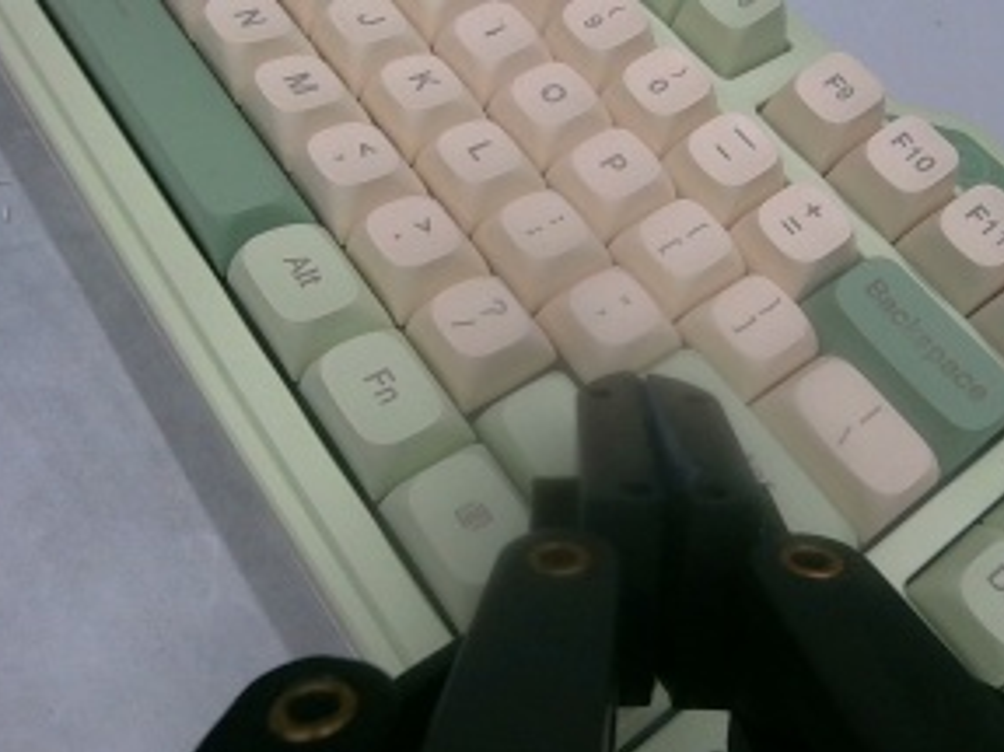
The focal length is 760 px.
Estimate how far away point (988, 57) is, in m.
0.22
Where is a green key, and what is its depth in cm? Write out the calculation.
Pixel: (225, 183)
Endpoints: (135, 139), (220, 84)
Size in pixels = √((220 − 135)² + (139 − 84)²) = 101 px
Actual size ≈ 1.7 cm
Distance from the camera = focal length × actual size / size in pixels = 760 × 1.7 / 101 = 12.8 cm
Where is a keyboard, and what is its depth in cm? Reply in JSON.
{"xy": [456, 204], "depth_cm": 12.9}
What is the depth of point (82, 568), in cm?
11.8
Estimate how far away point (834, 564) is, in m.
0.07
